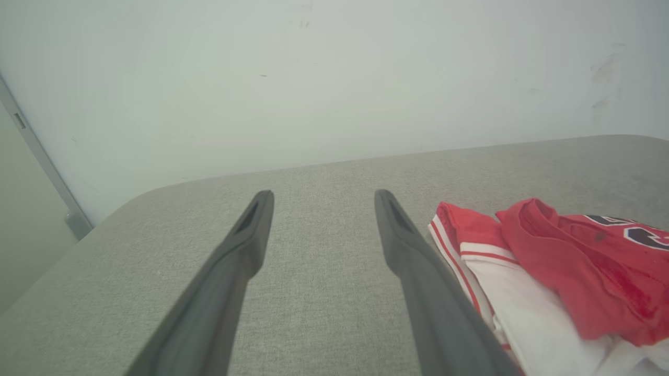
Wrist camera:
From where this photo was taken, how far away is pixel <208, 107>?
609 mm
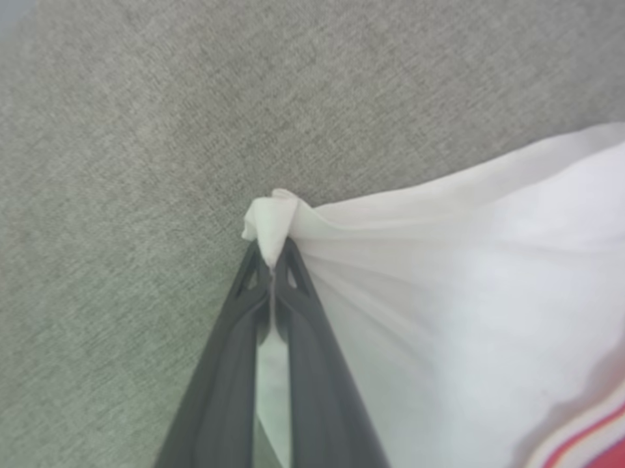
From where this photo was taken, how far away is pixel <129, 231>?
83 mm
